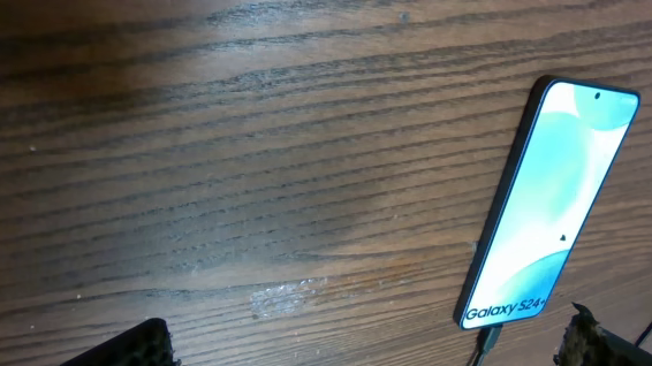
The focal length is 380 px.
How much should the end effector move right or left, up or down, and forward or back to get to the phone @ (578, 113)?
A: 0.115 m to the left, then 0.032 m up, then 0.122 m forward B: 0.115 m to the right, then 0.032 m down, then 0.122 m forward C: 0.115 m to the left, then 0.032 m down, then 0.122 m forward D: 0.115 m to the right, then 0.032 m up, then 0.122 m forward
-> D
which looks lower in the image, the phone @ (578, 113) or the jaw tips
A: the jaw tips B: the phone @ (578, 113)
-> A
